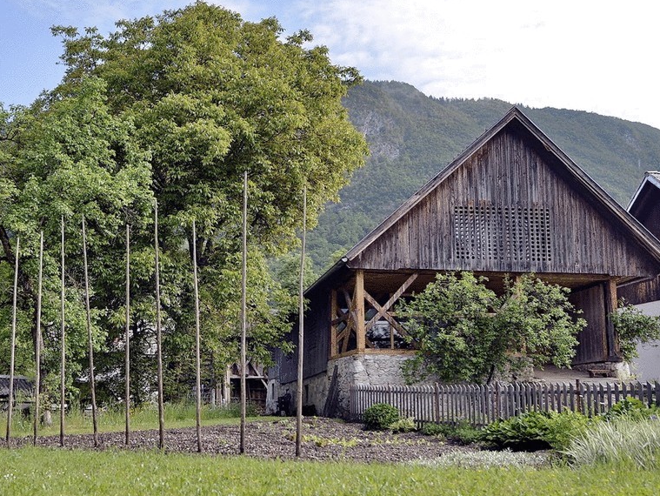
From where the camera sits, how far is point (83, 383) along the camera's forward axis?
2987 cm

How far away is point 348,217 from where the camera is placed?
67.2m

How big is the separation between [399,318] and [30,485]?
69.2 feet

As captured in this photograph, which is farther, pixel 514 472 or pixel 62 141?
pixel 62 141

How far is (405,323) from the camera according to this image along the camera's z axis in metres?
25.0

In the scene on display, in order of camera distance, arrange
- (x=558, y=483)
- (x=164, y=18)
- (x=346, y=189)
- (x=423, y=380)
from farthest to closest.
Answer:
(x=346, y=189) > (x=164, y=18) > (x=423, y=380) > (x=558, y=483)

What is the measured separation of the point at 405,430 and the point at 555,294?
24.2 ft

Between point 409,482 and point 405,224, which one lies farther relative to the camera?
point 405,224

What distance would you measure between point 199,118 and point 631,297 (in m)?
21.0

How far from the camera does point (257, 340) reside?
99.3 feet

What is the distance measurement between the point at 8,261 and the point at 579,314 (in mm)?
19714

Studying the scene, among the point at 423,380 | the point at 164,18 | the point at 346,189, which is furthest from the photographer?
the point at 346,189

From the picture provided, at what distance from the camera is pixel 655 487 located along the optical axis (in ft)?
25.2

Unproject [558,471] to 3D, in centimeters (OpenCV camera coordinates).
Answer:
(276, 270, 972)

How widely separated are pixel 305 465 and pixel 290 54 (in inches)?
900

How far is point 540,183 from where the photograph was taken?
27291 mm

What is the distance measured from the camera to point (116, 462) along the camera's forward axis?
473 inches

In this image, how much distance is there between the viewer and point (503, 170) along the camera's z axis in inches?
1070

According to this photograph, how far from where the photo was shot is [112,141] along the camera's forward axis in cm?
2617

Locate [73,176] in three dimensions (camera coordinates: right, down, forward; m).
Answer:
(-7.51, -2.10, 23.57)

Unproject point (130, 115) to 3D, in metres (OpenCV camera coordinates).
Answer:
(-6.69, -4.44, 26.89)

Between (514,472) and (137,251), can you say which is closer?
(514,472)

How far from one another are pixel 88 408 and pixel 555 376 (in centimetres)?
1780
